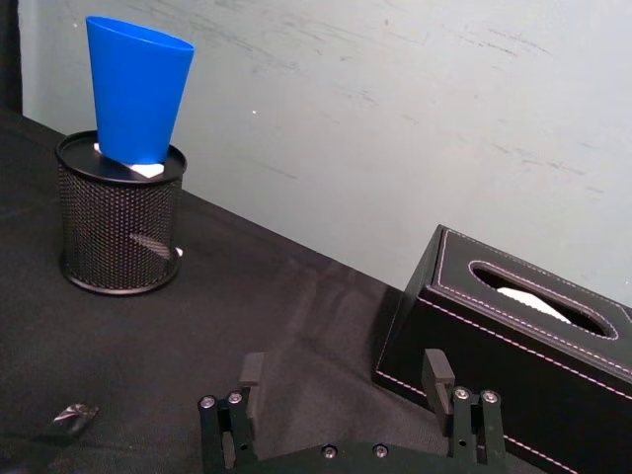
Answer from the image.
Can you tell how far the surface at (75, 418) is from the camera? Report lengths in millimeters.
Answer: It's 205 mm away.
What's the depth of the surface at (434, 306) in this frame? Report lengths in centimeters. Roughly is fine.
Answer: About 26 cm from the camera.
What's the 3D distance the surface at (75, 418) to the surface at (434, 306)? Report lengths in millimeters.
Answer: ~221 mm
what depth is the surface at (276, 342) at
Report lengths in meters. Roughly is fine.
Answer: 0.30 m or so.
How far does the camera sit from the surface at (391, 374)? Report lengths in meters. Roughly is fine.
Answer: 0.30 m or so.
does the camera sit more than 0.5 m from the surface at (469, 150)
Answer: yep
